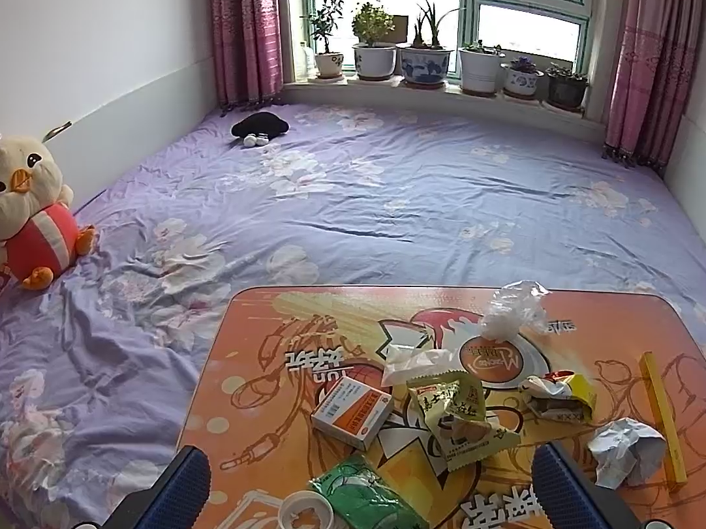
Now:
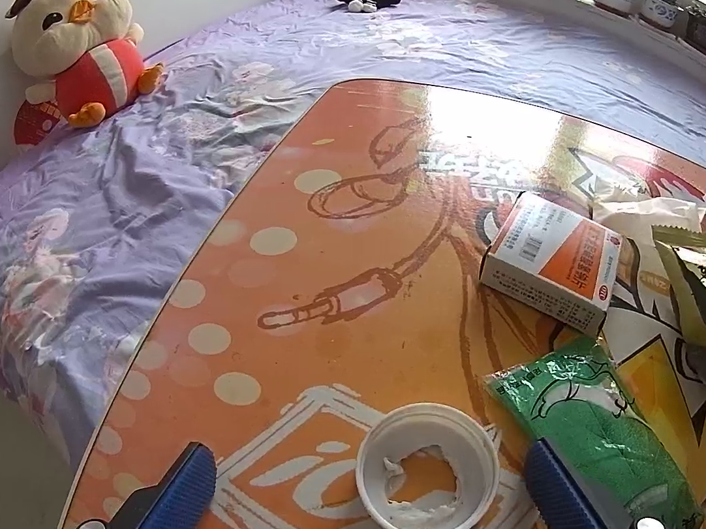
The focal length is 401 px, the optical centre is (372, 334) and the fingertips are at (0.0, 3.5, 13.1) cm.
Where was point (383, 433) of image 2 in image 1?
[288, 505]
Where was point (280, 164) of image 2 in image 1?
[211, 375]
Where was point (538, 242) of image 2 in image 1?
[337, 407]
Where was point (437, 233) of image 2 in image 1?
[295, 408]
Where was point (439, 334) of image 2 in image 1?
[297, 462]
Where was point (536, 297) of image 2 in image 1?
[337, 435]
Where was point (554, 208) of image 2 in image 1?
[353, 384]
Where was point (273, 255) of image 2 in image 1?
[219, 433]
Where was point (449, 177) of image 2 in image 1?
[301, 370]
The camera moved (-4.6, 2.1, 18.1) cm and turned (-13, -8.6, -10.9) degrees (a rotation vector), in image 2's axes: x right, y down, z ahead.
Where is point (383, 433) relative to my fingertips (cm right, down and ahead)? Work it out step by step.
Match in image 1: (288, 505)
Lens distortion: too large to triangulate
Estimated depth ≈ 11.8 cm
Right of the camera = (x - centre x) * depth / focal length = (383 - 372) * 11.8 / 401 = 0.3 cm
Down from the camera = (y - centre y) * depth / focal length = (433 - 334) * 11.8 / 401 = 2.9 cm
Offset = (right, down, depth) - fingertips = (0.3, 2.9, 11.8) - (0.0, 3.5, 13.1) = (0.3, -0.6, -1.3) cm
Between the fingers? yes
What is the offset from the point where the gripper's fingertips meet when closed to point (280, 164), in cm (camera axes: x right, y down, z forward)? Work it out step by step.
Match in image 1: (211, 375)
Lens distortion: too large to triangulate
Estimated depth ≈ 19.7 cm
Right of the camera ≈ -4.9 cm
Down from the camera ≈ -9.1 cm
Offset = (right, down, depth) - fingertips = (-4.9, -9.1, 19.7) - (0.0, 3.5, 13.1) = (-4.9, -12.6, 6.6) cm
Between the fingers? no
